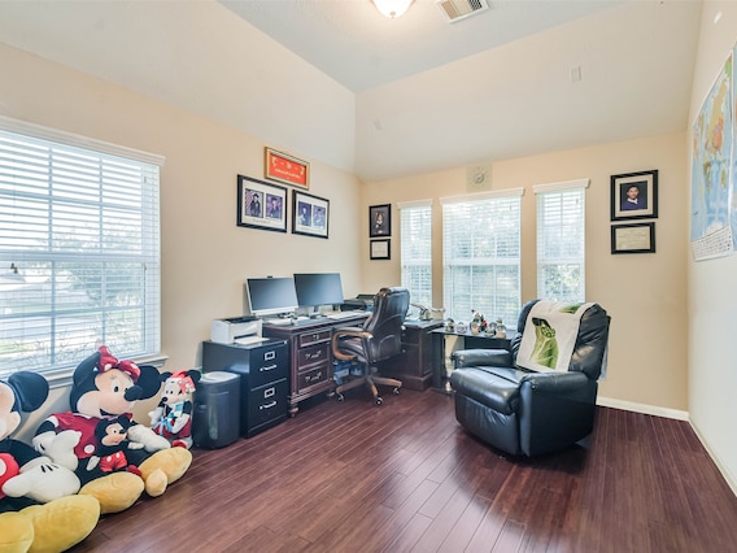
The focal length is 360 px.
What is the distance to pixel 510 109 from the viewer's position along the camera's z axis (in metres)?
3.41

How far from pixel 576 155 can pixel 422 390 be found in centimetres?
294

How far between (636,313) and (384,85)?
3.33 m

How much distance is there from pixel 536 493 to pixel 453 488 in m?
0.48

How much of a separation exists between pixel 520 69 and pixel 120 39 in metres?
3.03

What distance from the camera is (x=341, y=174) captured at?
15.3 feet

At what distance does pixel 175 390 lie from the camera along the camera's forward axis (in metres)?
2.60

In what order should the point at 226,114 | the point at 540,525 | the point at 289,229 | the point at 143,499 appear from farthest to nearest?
the point at 289,229, the point at 226,114, the point at 143,499, the point at 540,525

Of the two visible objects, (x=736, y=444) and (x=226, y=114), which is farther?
(x=226, y=114)

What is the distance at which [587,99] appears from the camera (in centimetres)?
308

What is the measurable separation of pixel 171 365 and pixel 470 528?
2450 mm

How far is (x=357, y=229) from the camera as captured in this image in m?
4.98

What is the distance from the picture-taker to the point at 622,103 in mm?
3018

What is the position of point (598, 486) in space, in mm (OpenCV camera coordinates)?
(1387, 1258, 2080)

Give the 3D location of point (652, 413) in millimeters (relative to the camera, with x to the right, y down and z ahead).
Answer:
(2601, 1252, 3144)

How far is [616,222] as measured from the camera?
3307 millimetres

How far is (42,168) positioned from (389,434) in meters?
2.96

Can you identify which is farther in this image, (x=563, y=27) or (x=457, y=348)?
(x=457, y=348)

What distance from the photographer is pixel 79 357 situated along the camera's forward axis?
2476 mm

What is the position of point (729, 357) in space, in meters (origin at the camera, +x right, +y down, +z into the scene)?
(2.18, 0.49, 2.04)

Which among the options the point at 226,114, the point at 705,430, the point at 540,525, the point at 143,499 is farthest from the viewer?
the point at 226,114

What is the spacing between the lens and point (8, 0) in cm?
203

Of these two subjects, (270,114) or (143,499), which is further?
(270,114)
